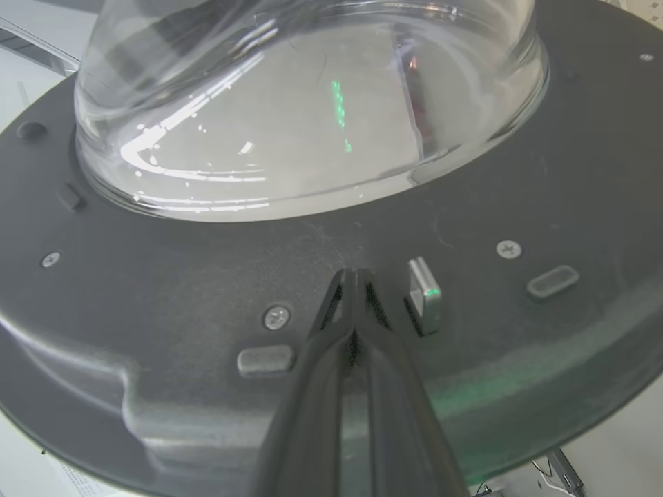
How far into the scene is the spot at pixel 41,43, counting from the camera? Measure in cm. 27.7
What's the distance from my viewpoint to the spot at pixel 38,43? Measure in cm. 27.6
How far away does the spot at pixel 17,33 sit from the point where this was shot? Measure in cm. 25.8
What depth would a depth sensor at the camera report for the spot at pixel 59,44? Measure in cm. 28.6
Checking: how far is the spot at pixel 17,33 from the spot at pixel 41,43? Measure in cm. 2.0
